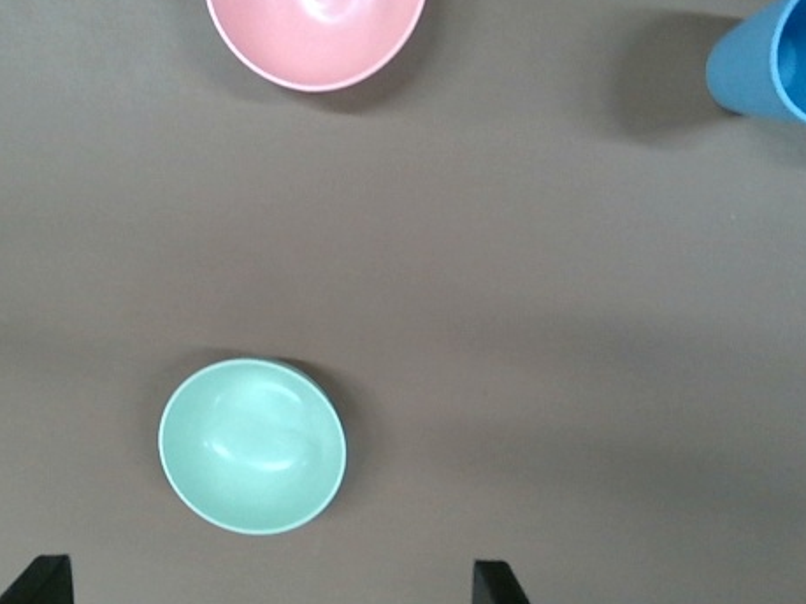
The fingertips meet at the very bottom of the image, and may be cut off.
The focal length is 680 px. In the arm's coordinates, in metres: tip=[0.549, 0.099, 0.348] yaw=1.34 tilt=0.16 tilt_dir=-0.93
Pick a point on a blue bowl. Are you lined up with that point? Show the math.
Blue bowl: at (251, 434)
Going straight down, the gripper lands at: (352, 297)
Gap right in the picture ≈ -0.079 m
Gap up in the picture ≈ -0.111 m
Picture right, in the arm's axes = (cos(yaw), sin(yaw)) = (cos(1.34), sin(1.34)) = (0.229, 0.973)
Picture up, in the arm's axes = (-sin(yaw), cos(yaw)) = (-0.973, 0.229)
Move = gap right × picture right + gap up × picture up = -0.079 × (0.229, 0.973) + (-0.111) × (-0.973, 0.229) = (0.090, -0.102) m
Target = tip + move = (0.549, 0.099) + (0.090, -0.102) = (0.639, -0.003) m
Length of the move = √(0.090² + (-0.102)²) = 0.136 m
Lined up (within 0.02 m)? 0.136 ≥ 0.02, so no
